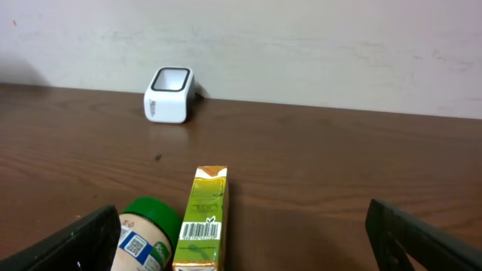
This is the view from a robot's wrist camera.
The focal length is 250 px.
Suppose the picture is shown in a mirror. Does the jar then appear on the left?
no
If the image were flipped top to bottom before planning, on which side, left or right, would the jar appear?
left
